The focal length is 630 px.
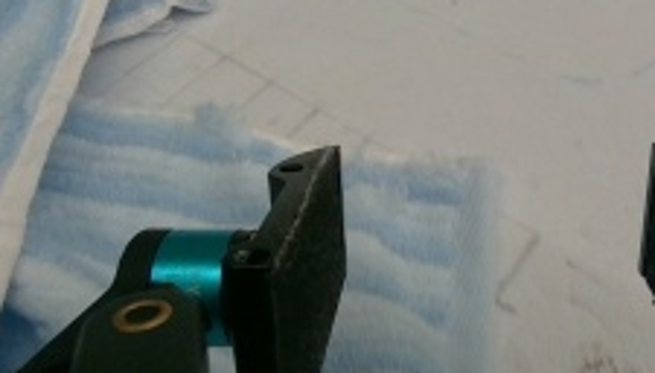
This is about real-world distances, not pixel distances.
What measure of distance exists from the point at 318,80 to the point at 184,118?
0.043 metres

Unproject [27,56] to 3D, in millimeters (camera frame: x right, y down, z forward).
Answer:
(-92, -41, 213)

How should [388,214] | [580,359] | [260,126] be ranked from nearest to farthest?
1. [580,359]
2. [388,214]
3. [260,126]

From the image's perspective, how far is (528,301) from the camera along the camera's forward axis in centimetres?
15.8

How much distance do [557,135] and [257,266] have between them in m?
0.143

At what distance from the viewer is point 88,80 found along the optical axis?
213 mm

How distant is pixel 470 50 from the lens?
21.3 cm

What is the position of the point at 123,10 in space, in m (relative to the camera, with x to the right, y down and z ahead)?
(-0.069, -0.061, 0.231)

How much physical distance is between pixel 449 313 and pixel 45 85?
0.453ft

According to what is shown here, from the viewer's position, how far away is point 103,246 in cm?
17.6

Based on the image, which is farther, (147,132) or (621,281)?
(147,132)

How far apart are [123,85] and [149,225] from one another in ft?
0.180

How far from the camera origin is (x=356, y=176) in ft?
0.604

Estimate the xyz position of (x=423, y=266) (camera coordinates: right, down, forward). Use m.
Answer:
(0.026, 0.021, 0.166)

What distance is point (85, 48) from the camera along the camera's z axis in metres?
0.211

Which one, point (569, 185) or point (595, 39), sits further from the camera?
point (595, 39)

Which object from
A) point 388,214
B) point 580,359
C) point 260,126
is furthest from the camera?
point 260,126

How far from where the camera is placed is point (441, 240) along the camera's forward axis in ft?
0.557

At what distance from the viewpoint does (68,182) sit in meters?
0.189

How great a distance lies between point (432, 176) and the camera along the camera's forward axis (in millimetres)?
183

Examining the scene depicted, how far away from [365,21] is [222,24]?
4.9cm

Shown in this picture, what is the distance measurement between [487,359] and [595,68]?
112 millimetres

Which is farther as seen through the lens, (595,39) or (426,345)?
(595,39)
